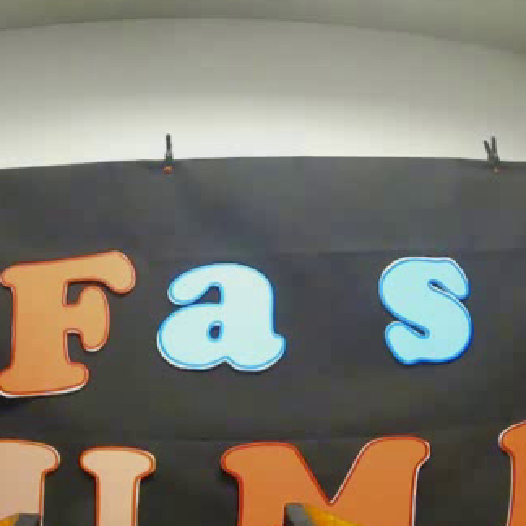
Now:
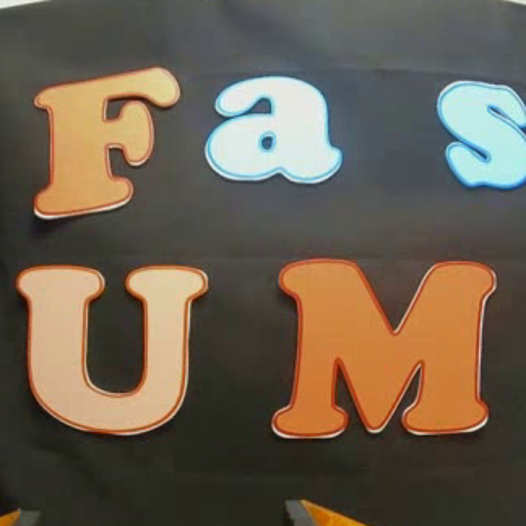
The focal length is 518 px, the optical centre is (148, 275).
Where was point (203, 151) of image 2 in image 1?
[155, 340]
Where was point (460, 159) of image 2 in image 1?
[398, 338]
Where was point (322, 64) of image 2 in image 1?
[271, 249]
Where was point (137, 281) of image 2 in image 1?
[90, 459]
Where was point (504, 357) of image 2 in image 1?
[438, 512]
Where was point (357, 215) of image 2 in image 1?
[298, 398]
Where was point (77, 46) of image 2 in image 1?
[42, 220]
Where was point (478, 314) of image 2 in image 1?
[411, 480]
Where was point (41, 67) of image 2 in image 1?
[7, 242]
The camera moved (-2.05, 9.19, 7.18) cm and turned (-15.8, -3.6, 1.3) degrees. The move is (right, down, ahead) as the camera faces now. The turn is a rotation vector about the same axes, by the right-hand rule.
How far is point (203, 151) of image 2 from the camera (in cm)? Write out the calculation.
In image 1: (155, 340)
Lens distortion: too large to triangulate
Depth ≈ 73.7 cm
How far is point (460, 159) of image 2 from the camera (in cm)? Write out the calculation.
In image 1: (398, 338)
Lens distortion: too large to triangulate
Depth ≈ 65.5 cm
